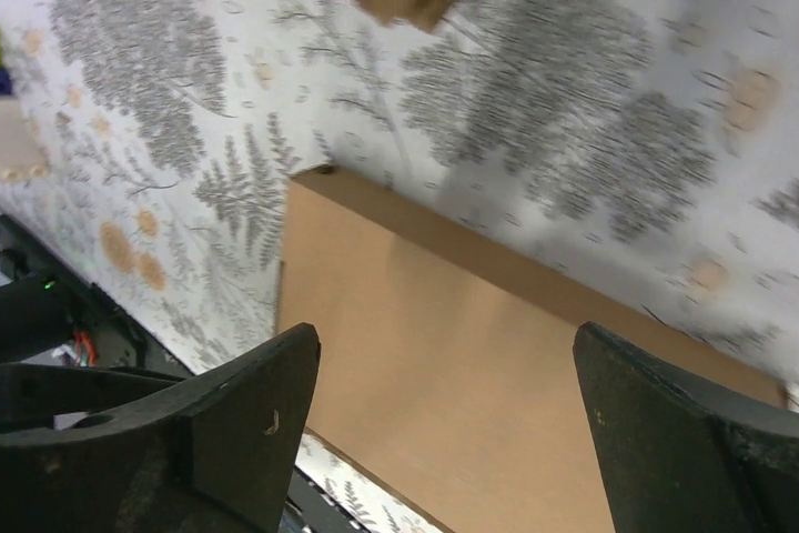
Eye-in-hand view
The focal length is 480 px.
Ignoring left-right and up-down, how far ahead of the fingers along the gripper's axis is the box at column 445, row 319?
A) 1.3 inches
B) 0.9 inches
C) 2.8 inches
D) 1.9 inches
B
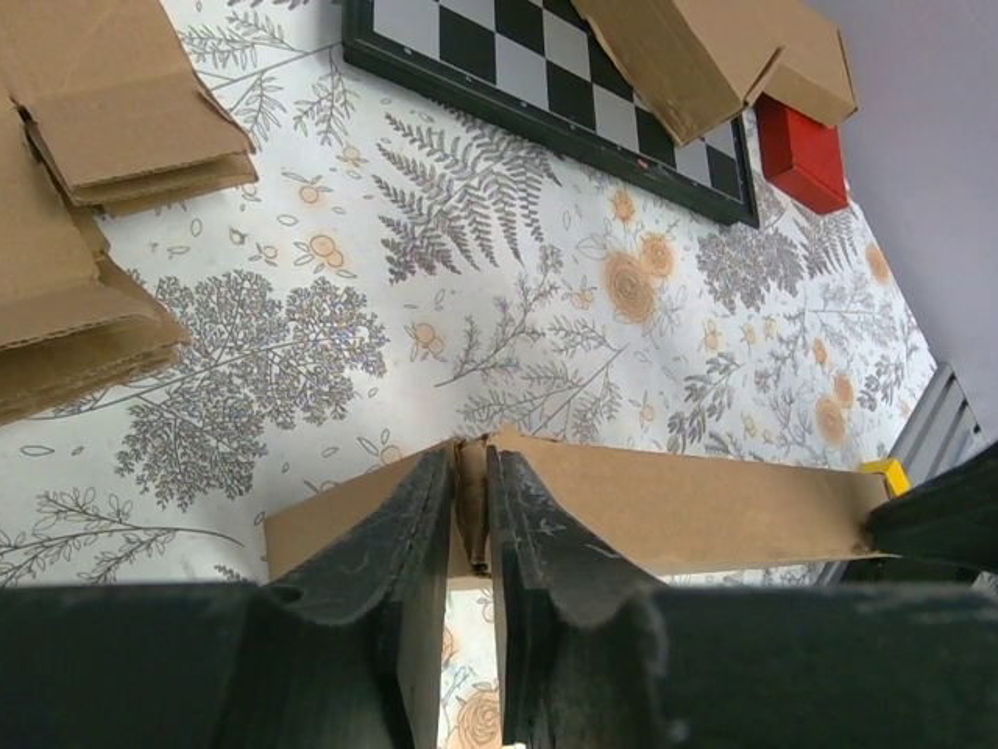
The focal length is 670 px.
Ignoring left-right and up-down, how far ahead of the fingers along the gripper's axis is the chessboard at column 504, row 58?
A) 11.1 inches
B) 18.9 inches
A
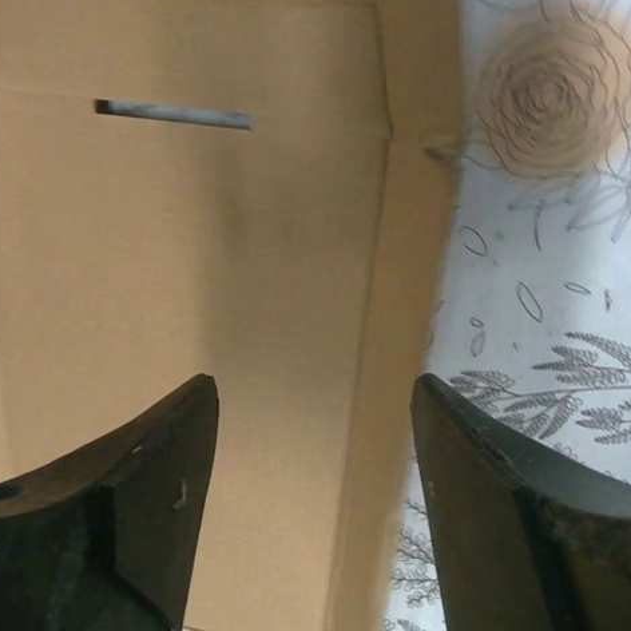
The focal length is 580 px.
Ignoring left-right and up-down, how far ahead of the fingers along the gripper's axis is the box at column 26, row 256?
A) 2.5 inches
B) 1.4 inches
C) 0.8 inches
A
